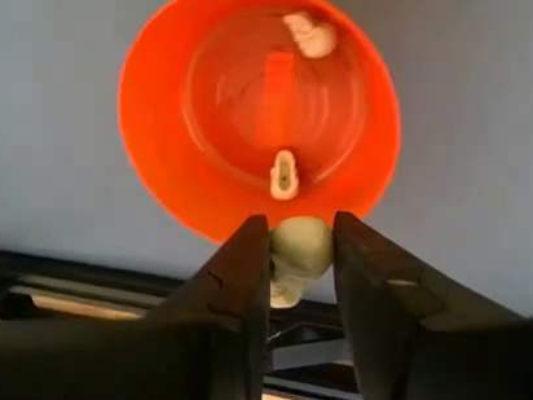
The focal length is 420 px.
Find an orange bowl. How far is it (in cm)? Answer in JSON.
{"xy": [198, 126], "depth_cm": 21.9}
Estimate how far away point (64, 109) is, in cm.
24.2
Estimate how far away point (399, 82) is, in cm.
19.0
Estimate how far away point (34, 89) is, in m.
0.241
